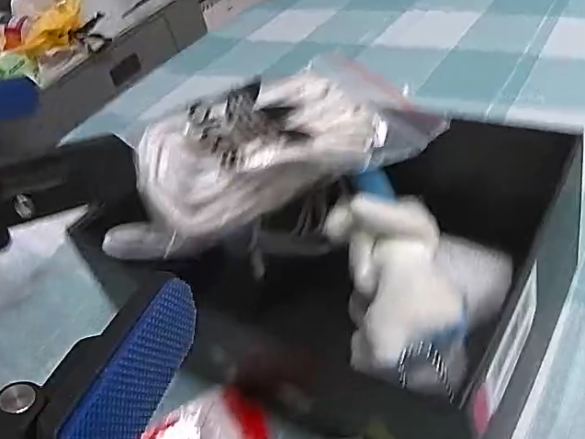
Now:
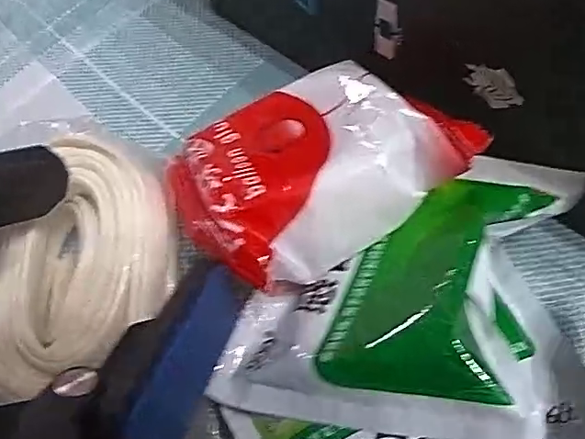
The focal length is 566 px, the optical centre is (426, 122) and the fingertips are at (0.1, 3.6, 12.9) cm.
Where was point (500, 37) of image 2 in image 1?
[289, 369]
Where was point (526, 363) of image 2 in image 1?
out of view
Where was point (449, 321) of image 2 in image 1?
out of view
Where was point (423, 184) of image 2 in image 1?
out of view
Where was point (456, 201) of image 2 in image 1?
out of view
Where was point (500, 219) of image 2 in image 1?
out of view
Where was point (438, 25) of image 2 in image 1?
[248, 363]
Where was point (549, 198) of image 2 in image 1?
out of view
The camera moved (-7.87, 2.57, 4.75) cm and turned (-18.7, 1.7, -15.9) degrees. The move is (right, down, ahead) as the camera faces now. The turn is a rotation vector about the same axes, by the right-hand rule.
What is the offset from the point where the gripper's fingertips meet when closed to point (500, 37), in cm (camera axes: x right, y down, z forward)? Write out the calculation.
Same point in image 1: (289, 369)
Lens distortion: too large to triangulate
Depth ≈ 12.2 cm
Right of the camera = (x - centre x) * depth / focal length = (500 - 426) * 12.2 / 566 = 1.6 cm
Down from the camera = (y - centre y) * depth / focal length = (37 - 122) * 12.2 / 566 = -1.8 cm
From the fingertips = (right, down, depth) - fingertips = (1.6, -1.8, 12.2) - (0.1, 3.6, 12.9) = (1.5, -5.4, -0.7) cm
Between the fingers? no
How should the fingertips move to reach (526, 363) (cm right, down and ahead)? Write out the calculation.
Same point in image 1: out of view, so can't triangulate
Depth ≈ 11.4 cm
Right of the camera ≈ 2.2 cm
Down from the camera ≈ 5.2 cm
From the fingertips = (right, down, depth) - fingertips = (2.2, 5.2, 11.4) - (0.1, 3.6, 12.9) = (2.1, 1.6, -1.5) cm
Between the fingers? maybe
